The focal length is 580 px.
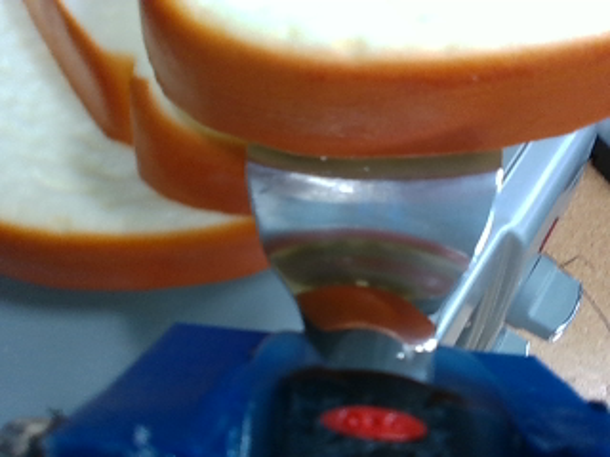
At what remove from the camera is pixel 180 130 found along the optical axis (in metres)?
0.107

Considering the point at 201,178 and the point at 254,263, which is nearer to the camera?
the point at 201,178

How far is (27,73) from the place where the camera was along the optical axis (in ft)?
0.432

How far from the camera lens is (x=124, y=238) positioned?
0.388ft

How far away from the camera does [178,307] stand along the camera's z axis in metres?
0.145

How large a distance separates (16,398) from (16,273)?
2.8 centimetres

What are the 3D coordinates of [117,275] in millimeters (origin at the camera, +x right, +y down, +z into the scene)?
(-42, 10, 124)

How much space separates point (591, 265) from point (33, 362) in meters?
0.475

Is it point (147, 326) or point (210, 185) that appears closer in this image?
point (210, 185)

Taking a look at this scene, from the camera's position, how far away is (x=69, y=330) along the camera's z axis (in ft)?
0.451

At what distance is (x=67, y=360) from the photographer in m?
0.134

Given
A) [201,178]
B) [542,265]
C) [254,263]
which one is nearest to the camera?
[201,178]

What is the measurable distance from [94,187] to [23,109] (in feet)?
0.084

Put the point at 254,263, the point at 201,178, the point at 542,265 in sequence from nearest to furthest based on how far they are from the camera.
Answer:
1. the point at 201,178
2. the point at 254,263
3. the point at 542,265

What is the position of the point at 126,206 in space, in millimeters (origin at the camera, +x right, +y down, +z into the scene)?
(-38, -4, 119)

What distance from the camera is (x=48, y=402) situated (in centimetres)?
12.8

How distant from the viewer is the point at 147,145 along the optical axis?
0.113 m

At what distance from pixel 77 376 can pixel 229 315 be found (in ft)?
0.121

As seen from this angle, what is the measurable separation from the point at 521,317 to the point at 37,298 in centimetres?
18.9

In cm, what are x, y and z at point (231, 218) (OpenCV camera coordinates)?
(-1.8, -0.2, 12.3)

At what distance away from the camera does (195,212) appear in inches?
4.78

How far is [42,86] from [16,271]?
0.041 metres

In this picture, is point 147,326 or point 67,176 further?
point 147,326
